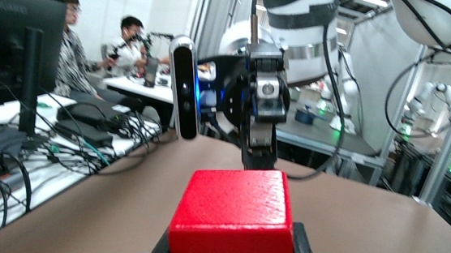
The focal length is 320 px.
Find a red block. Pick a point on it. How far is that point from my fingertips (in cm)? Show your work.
Where the fingertips would meet: at (235, 239), depth: about 16.4 cm
Red block: at (230, 229), depth: about 12.2 cm
Forward = object depth - fingertip depth = 12.2 - 16.4 = -4.2 cm
Right of the fingertips: about 0.1 cm
Down from the fingertips: about -2.0 cm
Straight-line distance = sqrt(forward^2 + right^2 + down^2) = sqrt((-4.2)^2 + 0.1^2 + (-2.0)^2) = 4.7 cm
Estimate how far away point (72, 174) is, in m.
0.821
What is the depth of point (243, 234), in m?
0.122
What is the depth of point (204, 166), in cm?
112.2
